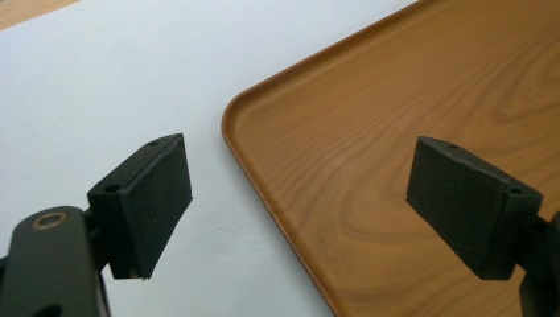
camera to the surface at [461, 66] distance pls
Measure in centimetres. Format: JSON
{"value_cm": 23.8}

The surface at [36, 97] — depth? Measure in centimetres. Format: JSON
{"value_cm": 25.2}

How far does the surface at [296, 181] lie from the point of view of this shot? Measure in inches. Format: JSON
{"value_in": 7.9}

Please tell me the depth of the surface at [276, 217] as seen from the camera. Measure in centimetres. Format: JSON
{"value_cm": 18.0}

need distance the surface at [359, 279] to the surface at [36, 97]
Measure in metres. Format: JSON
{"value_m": 0.303}

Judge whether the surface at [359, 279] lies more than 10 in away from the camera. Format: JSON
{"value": false}

